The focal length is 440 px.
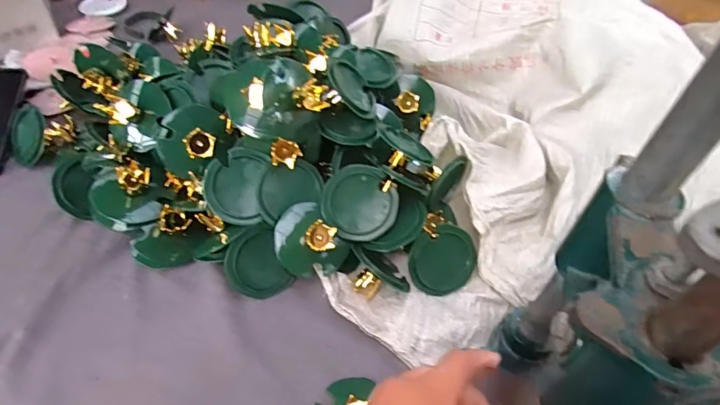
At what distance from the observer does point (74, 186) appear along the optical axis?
463 millimetres

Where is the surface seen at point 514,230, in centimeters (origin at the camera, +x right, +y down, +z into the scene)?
(17.9, 3.3, 50.5)

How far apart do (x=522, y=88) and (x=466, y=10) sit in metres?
0.174

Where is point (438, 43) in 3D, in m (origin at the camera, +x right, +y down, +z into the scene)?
(0.123, -0.251, 0.683)

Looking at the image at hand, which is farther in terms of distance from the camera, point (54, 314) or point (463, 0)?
point (463, 0)

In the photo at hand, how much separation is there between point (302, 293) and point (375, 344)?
9.1 centimetres

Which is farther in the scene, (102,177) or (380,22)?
(380,22)

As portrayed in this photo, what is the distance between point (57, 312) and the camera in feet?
1.350

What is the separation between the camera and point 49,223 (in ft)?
1.573

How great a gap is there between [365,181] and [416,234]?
77 millimetres

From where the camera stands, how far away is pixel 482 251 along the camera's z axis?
1.560 feet

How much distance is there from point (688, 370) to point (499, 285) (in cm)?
28.2

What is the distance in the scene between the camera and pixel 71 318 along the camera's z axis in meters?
0.407

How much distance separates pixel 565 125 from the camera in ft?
1.949

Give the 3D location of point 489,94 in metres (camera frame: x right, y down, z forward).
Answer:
(0.205, -0.171, 0.689)

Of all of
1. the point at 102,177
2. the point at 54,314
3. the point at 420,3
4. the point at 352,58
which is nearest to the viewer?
the point at 54,314

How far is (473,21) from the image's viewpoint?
71.3 cm

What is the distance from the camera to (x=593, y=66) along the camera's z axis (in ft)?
1.859

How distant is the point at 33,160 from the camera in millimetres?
550

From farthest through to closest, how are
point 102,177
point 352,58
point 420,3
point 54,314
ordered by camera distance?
point 420,3 → point 352,58 → point 102,177 → point 54,314

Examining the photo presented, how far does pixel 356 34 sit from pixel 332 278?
42.7cm

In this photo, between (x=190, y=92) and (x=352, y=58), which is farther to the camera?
(x=352, y=58)

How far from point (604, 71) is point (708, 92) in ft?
1.327
